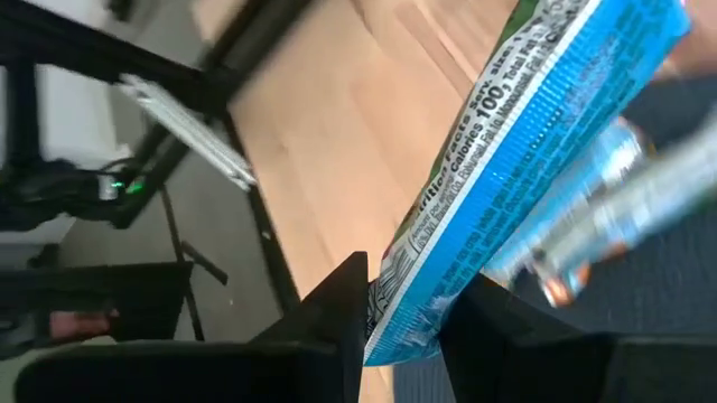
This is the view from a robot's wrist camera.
Check whether the distance from the camera to the light blue granola bar at (538, 146) exceeds 4.5 in.
Answer:
No.
For this image, determine the depth of pixel (145, 227). Give it in inches.
Answer:
Around 88 in.
what's the real distance the light blue granola bar at (538, 146) to pixel (605, 305)
Give it in inches.
Answer:
Around 7 in, point to point.
ok so pixel (605, 305) and pixel (297, 22), which one is further away from the camera in this shot
Answer:
Pixel (297, 22) is further.
how far away is pixel (493, 288) from the camera in this shot
Give it in inches.
Answer:
It's roughly 3 in from the lens.
Under 30 in from the camera, pixel (115, 226)?
Answer:
Yes.
